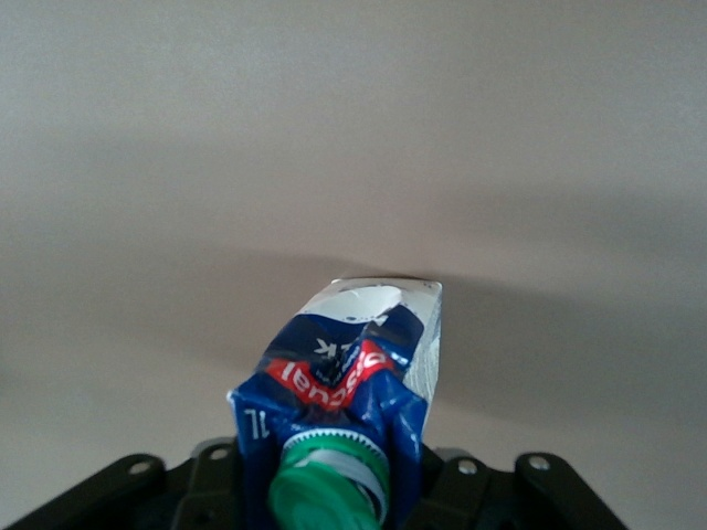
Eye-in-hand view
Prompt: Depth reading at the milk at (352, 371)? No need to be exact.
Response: 5 in

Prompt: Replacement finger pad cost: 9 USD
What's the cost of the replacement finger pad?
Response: 9 USD

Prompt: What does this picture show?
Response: A blue, white and red carton with a green cap sits between black gripper fingers in front of a plain pale surface.

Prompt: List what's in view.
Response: carton with green cap, black gripper fingers, plain pale surface

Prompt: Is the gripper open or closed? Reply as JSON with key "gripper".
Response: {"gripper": "closed on an object"}

